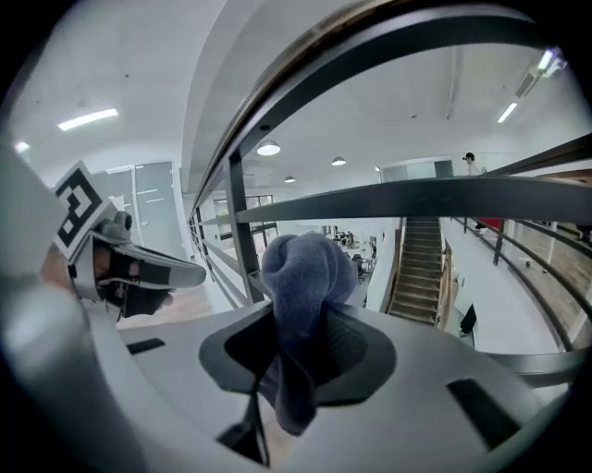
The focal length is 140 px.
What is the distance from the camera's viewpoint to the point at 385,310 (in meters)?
2.930

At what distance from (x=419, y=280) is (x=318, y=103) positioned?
5.539m

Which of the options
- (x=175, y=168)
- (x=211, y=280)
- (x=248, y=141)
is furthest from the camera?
(x=175, y=168)

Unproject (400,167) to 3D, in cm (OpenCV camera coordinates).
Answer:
(513.5, -323.1, 563.0)

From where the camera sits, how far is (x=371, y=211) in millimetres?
150

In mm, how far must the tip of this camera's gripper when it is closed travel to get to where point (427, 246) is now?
5243

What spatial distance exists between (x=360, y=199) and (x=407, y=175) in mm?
7999

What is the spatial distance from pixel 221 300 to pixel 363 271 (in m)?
6.122

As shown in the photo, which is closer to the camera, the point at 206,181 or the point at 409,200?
the point at 409,200

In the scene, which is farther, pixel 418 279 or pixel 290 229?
pixel 290 229

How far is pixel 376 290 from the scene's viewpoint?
87.77 inches

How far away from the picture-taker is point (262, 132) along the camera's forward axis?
252mm

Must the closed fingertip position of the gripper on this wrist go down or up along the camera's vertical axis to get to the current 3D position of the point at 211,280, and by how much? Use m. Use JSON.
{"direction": "down", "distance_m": 0.524}

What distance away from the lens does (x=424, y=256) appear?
329.1 cm

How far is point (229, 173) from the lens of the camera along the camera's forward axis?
34.4cm

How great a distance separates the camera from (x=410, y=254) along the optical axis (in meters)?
3.612

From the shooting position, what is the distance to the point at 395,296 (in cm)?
310.3

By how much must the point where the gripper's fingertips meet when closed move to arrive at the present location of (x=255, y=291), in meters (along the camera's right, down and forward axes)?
(-0.119, 0.126, 0.290)

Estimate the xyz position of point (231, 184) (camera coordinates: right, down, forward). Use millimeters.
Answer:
(-178, -132, 349)

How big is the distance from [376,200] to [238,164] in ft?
1.201

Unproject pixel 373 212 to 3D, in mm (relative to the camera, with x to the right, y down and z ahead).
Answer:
(88, -23, 151)

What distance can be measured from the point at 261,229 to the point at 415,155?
8242mm

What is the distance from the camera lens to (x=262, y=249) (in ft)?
26.661

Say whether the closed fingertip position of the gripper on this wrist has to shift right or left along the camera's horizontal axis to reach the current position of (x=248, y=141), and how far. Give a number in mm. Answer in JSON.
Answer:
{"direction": "left", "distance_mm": 104}

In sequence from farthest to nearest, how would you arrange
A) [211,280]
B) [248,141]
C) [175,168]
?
[175,168], [211,280], [248,141]

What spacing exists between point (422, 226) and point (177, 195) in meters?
7.356

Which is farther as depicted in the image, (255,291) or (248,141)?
(255,291)
